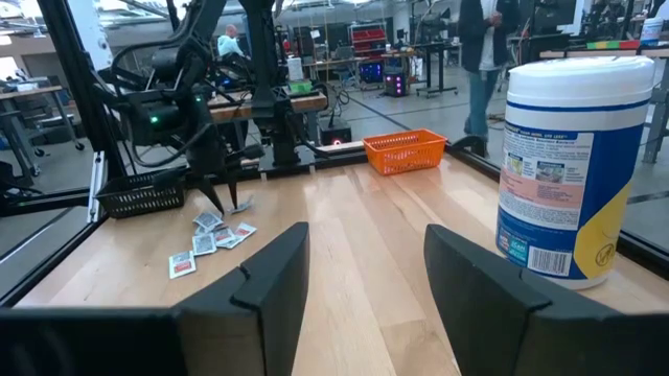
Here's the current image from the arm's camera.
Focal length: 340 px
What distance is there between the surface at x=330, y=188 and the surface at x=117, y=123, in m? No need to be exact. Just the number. 0.44
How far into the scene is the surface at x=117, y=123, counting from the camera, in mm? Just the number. 668
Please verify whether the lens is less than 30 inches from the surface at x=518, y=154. Yes.
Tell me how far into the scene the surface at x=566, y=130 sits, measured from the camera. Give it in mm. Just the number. 279
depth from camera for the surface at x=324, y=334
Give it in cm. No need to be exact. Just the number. 31
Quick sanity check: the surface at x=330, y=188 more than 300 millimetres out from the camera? Yes.
